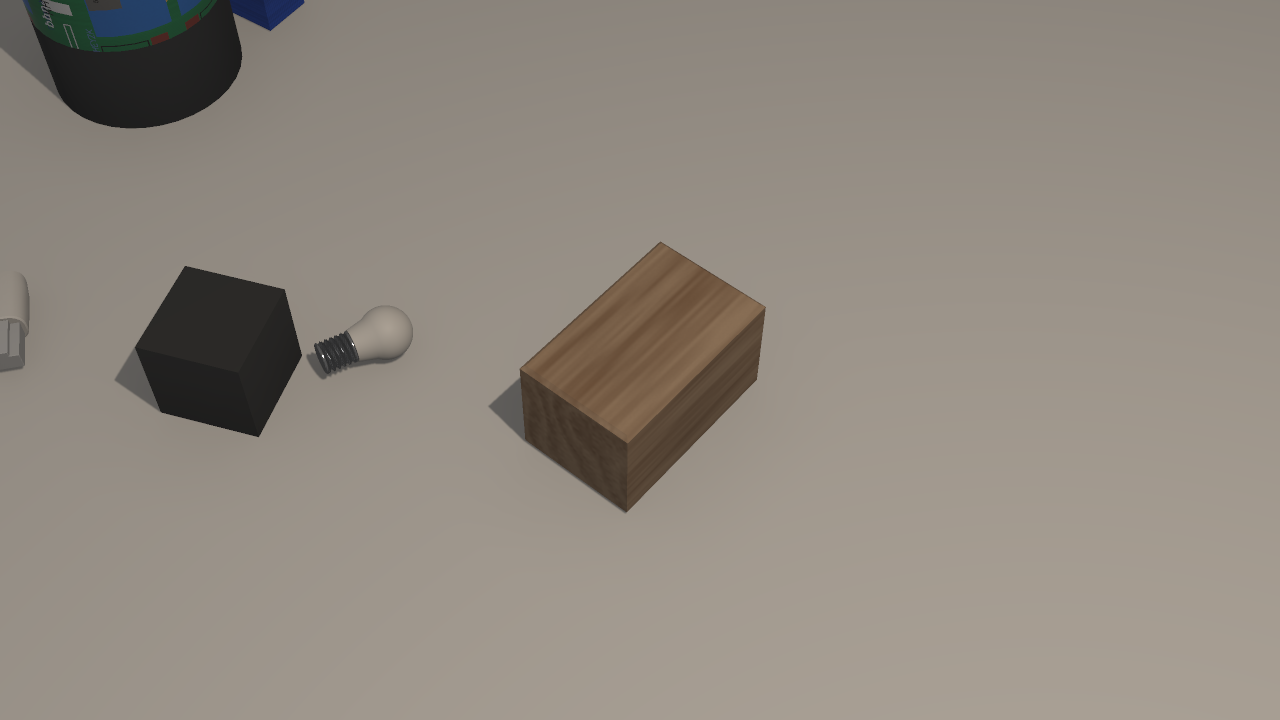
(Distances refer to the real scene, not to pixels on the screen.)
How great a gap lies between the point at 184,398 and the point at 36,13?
173 millimetres

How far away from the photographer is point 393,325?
53.5cm

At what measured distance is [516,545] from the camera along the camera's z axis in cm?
50.2

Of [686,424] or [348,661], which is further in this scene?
[686,424]

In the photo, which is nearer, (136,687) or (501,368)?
(136,687)

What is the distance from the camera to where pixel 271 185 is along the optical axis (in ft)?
1.965

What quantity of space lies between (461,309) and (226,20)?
0.164 metres

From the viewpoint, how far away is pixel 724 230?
1.928 ft

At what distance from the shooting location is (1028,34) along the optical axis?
0.659 meters

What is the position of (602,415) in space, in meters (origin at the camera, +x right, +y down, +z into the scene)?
(-0.012, 0.017, 0.481)

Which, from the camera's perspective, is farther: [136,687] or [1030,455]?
[1030,455]

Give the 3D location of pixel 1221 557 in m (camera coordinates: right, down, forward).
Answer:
(0.190, 0.064, 0.503)

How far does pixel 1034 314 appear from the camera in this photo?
0.565 meters

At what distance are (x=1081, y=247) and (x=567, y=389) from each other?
0.723 ft

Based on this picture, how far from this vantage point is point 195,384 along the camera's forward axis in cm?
51.1

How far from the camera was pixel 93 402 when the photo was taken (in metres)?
0.535

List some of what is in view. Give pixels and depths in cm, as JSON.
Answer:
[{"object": "cube", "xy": [220, 350], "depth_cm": 50.3}, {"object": "block", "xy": [641, 374], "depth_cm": 49.1}]

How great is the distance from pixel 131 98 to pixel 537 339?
0.195 m
